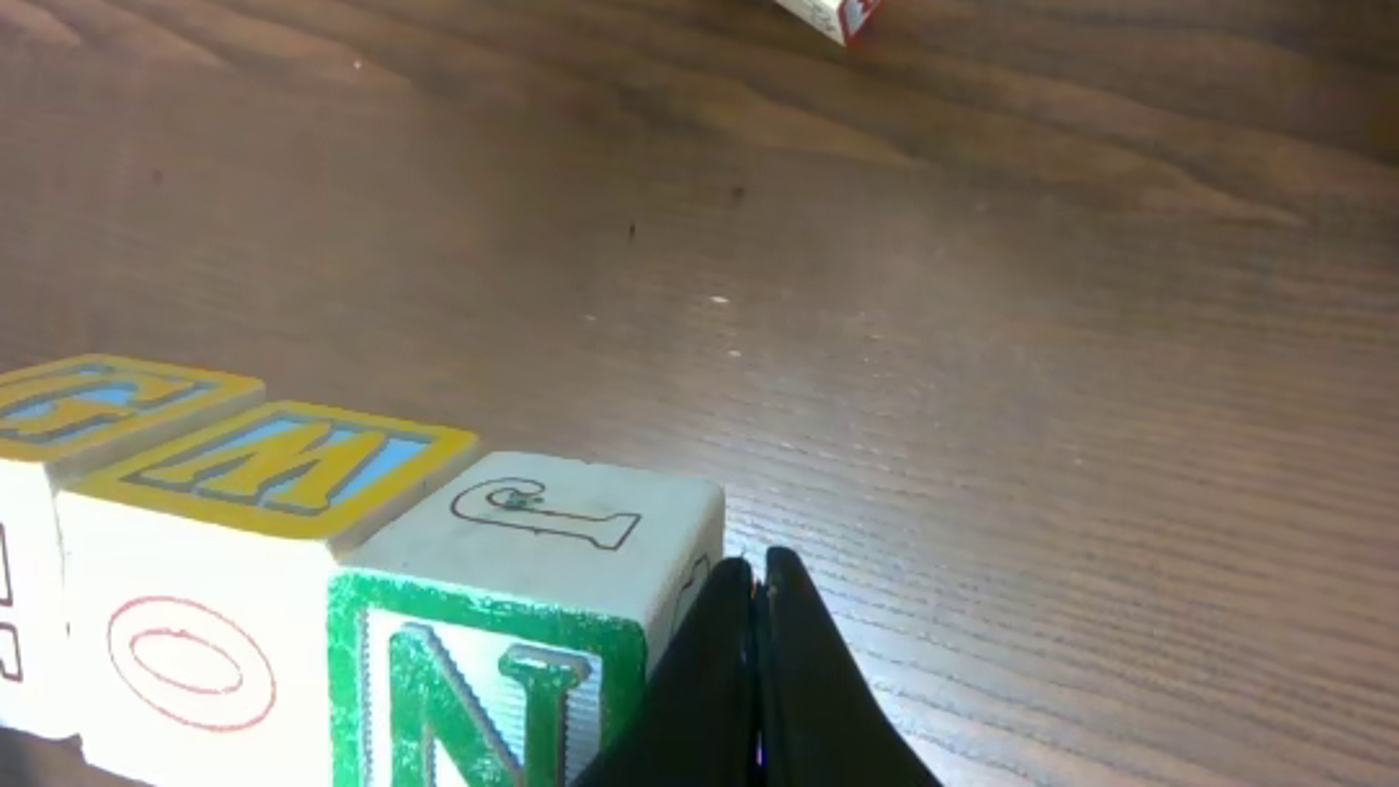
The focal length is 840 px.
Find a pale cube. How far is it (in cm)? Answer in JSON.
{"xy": [514, 597], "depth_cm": 7.0}
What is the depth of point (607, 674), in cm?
7.0
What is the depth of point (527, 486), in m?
0.09
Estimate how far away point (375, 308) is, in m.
0.30
